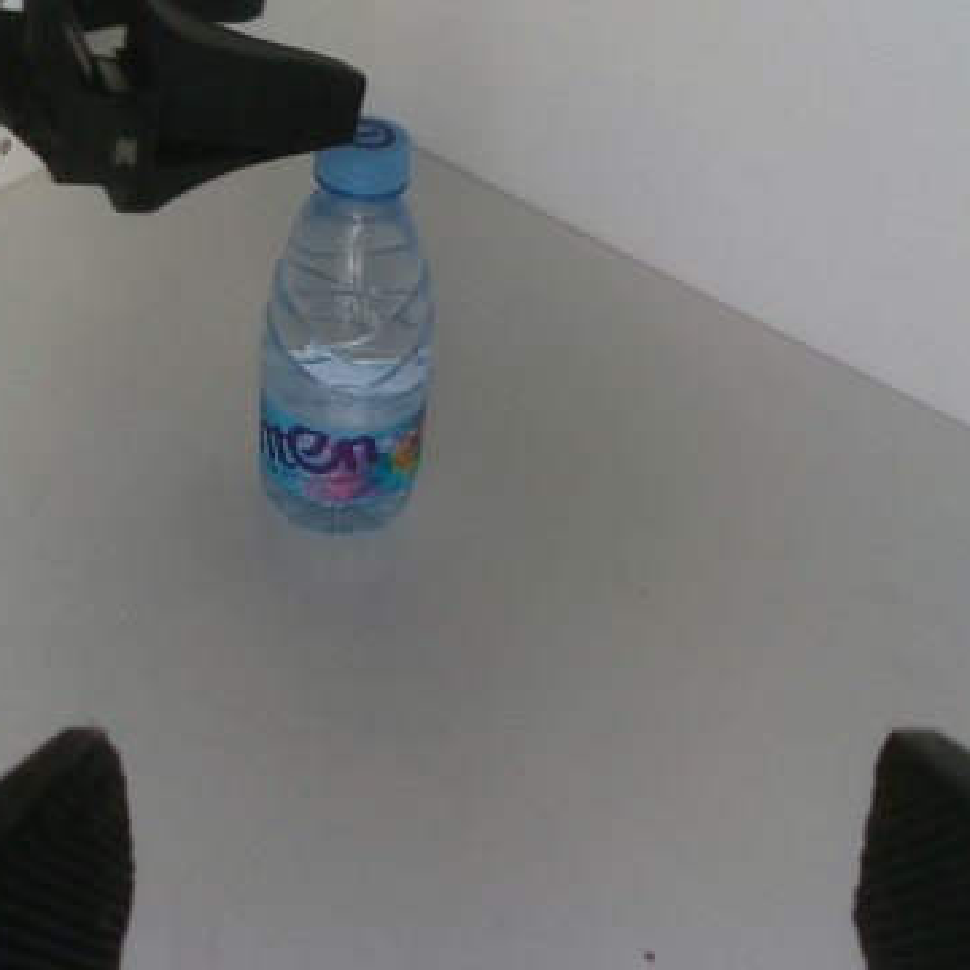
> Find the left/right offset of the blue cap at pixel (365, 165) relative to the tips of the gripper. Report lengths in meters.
0.032 m left
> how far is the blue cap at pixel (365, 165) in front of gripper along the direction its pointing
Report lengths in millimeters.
around 312 mm
